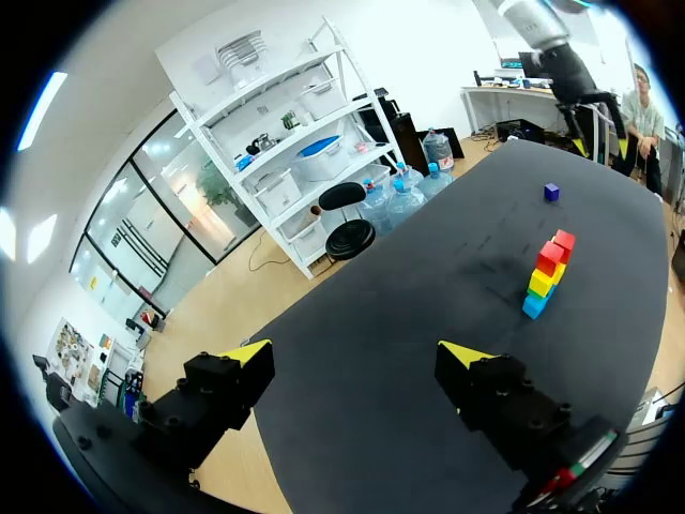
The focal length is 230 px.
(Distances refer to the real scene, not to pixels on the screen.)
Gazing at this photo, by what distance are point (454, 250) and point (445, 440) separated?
1.158 feet

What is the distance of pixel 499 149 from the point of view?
614 mm

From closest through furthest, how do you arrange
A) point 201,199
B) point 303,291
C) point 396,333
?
1. point 396,333
2. point 303,291
3. point 201,199

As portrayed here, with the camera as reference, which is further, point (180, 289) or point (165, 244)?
point (180, 289)

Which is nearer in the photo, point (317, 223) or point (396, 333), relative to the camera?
point (396, 333)

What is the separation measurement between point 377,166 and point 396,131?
366 millimetres

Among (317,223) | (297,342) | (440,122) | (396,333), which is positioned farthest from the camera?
(440,122)

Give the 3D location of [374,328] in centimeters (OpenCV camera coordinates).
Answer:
(3.8, 12.0, 39.5)

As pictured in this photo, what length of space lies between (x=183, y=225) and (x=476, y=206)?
3.430 meters

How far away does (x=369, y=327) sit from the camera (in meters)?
0.400

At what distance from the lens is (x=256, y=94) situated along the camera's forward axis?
4.185ft

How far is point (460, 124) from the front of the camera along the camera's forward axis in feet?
7.324

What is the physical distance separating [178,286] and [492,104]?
556.8 cm

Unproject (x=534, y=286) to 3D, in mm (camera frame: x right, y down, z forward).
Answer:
(248, 34, 233)

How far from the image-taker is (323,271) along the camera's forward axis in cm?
180.3

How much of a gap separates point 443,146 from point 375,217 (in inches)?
43.37

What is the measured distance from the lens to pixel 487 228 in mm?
424

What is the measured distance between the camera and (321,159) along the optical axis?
53.44 inches

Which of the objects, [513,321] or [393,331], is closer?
[513,321]

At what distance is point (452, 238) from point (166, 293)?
13.608 feet

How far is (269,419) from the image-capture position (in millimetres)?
336

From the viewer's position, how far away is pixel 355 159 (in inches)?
62.39

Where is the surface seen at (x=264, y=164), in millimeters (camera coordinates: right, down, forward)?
(-706, -779, 1585)
